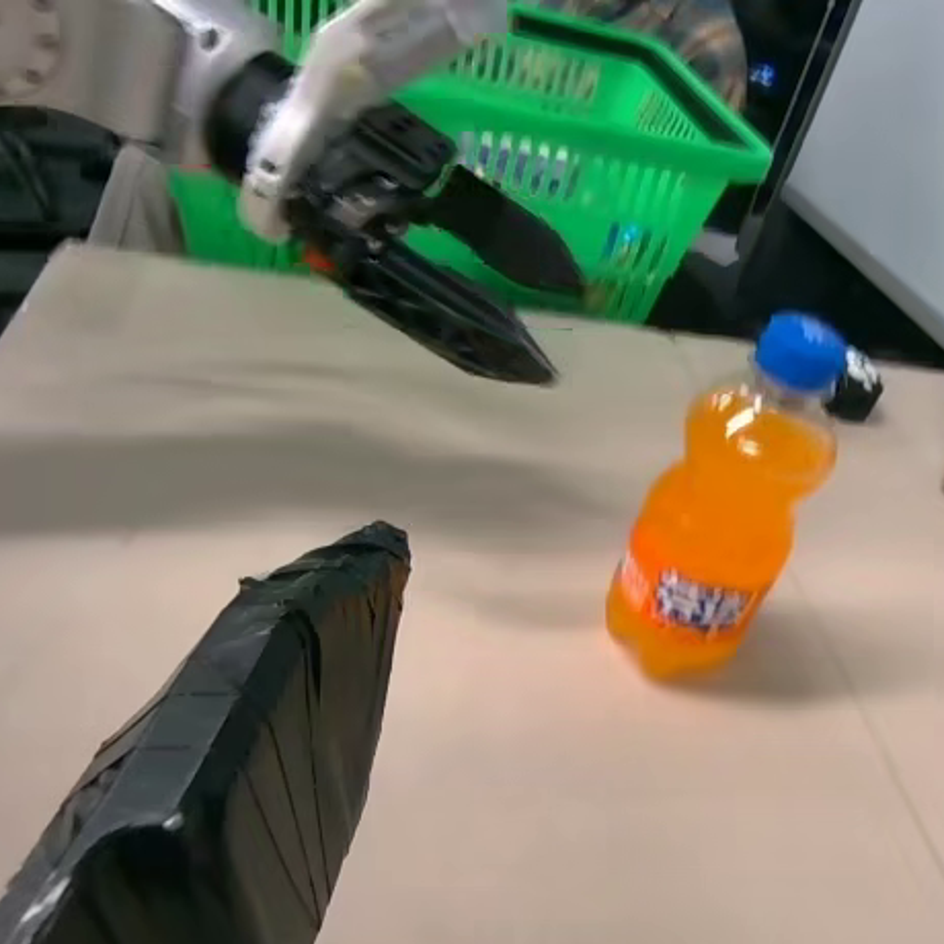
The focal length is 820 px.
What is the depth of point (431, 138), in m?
0.29
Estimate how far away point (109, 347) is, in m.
0.41
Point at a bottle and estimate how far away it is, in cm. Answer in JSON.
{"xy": [702, 563], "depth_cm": 30.3}
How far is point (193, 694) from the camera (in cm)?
6.3
